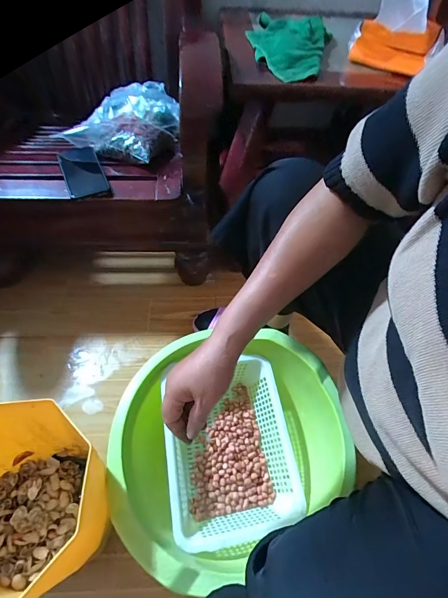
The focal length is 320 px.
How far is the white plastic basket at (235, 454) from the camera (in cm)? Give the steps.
Edges: (241, 355), (285, 526)
True size ≈ 32.5 cm
Apparent size = sqrt((285 - 241)^2 + (526 - 355)^2) = 177 px
Depth = focal length * true size / apparent size = 320 * 32.5 / 177 = 58.8 cm
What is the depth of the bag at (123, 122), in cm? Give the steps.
Edges: (53, 136), (178, 135)
True size ≈ 32.4 cm
Apparent size = sqrt((178 - 53)^2 + (136 - 135)^2) = 125 px
Depth = focal length * true size / apparent size = 320 * 32.4 / 125 = 82.9 cm
